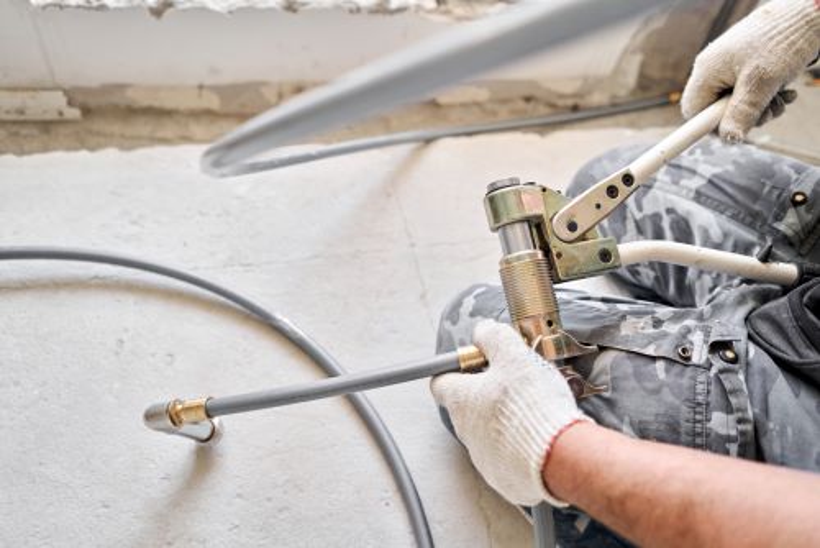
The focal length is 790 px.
**The point at (184, 327) further away than the white knitted work glove at (509, 414)?
Options: No | Yes**
Yes

**Is the point at (163, 132) further away from the camera than the hose end fitting at (184, 420)?
Options: Yes | No**
Yes

**Estimate the camera's range to the point at (72, 123).
Options: 104.4 centimetres | 184.2 centimetres**
104.4 centimetres

**Which one's further back, the point at (25, 50) or the metal tool arm at (632, 176)?
Options: the metal tool arm at (632, 176) | the point at (25, 50)**
the point at (25, 50)

**What is the direct line distance between the white knitted work glove at (509, 414) and the hose end fitting at (184, 420)?
Options: 151.7 centimetres | 69.5 centimetres | 14.6 centimetres | 31.8 centimetres**
31.8 centimetres

